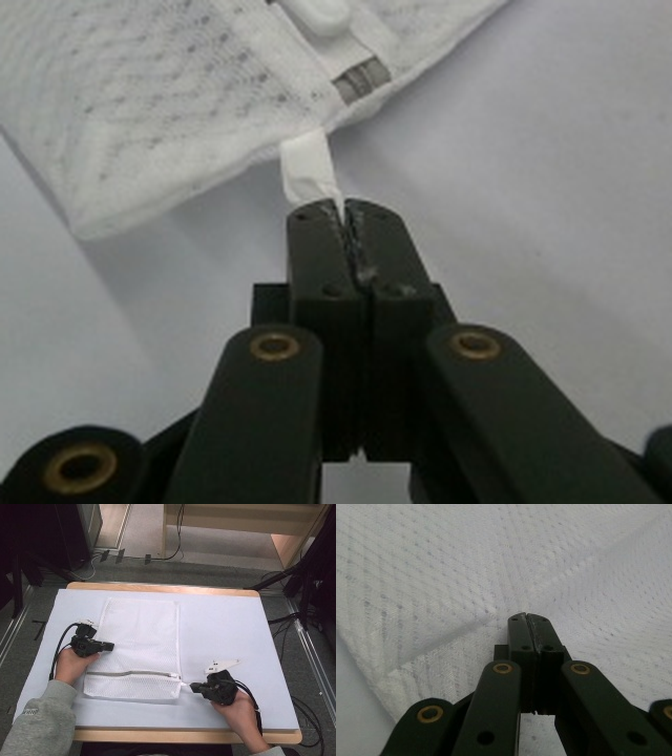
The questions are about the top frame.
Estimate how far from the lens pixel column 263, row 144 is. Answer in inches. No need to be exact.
It's 5 in away.

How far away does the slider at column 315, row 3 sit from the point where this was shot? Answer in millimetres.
Close to 140 mm.

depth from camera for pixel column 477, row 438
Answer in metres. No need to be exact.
Approximately 0.06 m.

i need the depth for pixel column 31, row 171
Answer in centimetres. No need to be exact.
I'd say 16 cm.

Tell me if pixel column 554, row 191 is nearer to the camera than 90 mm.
No.

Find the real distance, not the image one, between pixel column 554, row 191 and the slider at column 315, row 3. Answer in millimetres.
It's about 71 mm.

